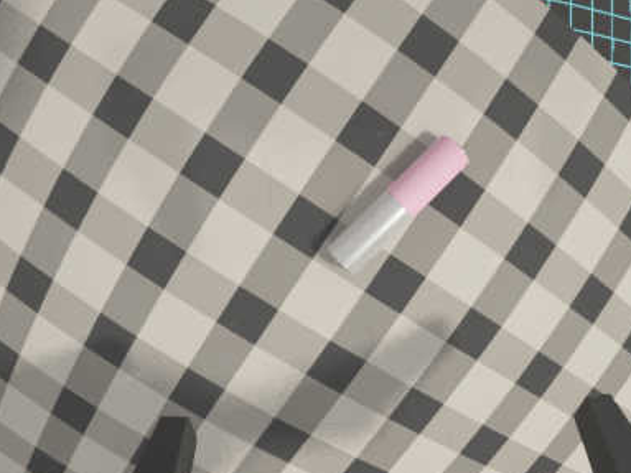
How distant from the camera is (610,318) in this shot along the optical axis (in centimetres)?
15.1

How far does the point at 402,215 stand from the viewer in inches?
5.10

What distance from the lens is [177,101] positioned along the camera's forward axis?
0.429ft

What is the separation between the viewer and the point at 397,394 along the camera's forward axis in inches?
5.92

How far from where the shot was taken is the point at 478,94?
5.31 inches

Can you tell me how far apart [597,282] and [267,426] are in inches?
4.56

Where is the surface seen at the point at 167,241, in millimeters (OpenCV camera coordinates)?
(-41, 2, 138)

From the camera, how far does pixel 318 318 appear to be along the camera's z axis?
14.4 cm

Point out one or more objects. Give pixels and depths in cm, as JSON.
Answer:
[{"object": "battery", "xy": [397, 205], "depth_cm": 12.9}]

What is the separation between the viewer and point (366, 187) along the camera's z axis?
138 mm

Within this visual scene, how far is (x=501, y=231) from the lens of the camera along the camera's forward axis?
5.62 inches

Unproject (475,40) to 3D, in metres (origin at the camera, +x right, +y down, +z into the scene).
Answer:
(0.045, -0.056, 0.132)
